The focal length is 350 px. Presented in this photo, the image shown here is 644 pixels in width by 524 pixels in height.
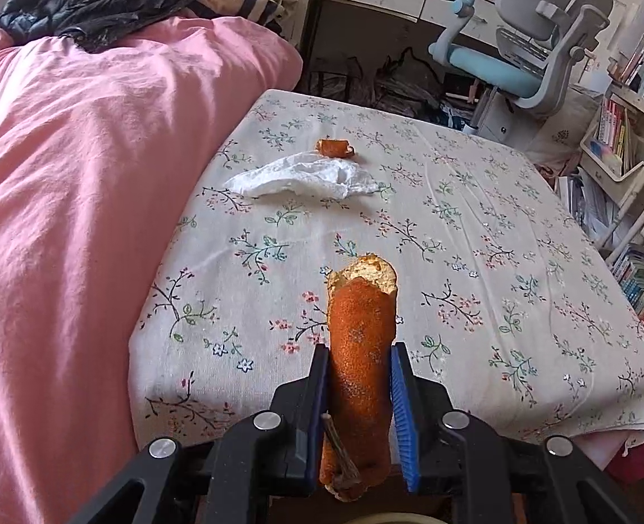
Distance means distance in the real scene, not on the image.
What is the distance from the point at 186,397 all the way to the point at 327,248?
0.159 meters

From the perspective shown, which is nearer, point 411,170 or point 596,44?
point 411,170

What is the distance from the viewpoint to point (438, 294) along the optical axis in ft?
0.882

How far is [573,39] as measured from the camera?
1.916 feet

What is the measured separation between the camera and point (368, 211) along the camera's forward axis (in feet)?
1.091

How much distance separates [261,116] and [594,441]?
0.608 metres

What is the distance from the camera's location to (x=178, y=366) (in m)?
0.182

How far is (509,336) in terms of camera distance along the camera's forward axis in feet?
0.810

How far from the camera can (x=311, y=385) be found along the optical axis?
0.089 metres

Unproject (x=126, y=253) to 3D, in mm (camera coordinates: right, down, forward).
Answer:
(-137, -6, 214)

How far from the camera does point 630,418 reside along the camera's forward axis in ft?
0.773

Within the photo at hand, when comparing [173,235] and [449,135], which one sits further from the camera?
[449,135]

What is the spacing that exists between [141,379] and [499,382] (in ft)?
0.772

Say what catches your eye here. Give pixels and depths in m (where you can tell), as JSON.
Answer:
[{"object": "crumpled white tissue", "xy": [302, 176], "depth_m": 0.302}, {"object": "pink bed", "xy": [49, 211]}, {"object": "desk chair", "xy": [533, 37], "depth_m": 0.680}, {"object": "black jacket", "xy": [100, 3]}, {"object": "floral table", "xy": [471, 251], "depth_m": 0.320}]

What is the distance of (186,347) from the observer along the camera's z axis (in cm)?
19.1

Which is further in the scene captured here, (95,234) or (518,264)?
(518,264)

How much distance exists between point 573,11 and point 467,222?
0.822 meters

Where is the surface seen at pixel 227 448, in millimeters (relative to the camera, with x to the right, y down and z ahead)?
(-21, 39, 63)
